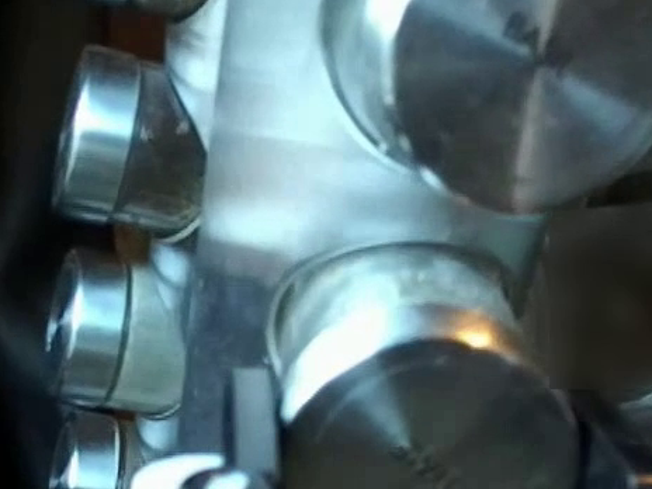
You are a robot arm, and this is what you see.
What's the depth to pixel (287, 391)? Pixel (287, 391) sits about 16.0 cm away.
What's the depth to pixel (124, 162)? Pixel (124, 162) sits about 23.8 cm away.
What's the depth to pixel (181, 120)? Pixel (181, 120) sits about 24.3 cm away.
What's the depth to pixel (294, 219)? Pixel (294, 219) sits about 21.9 cm away.
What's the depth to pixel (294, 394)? Pixel (294, 394) sits about 15.6 cm away.
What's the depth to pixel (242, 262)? Pixel (242, 262) sits about 22.9 cm away.
